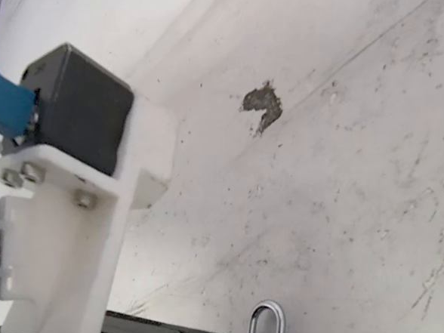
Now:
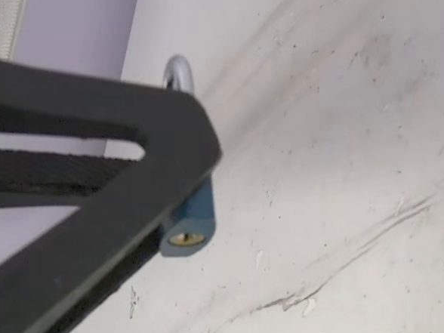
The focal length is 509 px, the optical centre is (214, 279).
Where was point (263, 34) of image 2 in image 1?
hidden
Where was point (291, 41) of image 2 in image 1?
hidden
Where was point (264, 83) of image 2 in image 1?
hidden
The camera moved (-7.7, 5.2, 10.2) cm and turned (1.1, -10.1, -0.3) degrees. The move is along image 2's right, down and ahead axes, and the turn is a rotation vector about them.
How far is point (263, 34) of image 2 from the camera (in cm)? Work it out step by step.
Same point in image 1: hidden, so can't triangulate
Estimated depth ≈ 35.1 cm
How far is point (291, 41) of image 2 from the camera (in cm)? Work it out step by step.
Same point in image 1: hidden, so can't triangulate
Estimated depth ≈ 32.1 cm
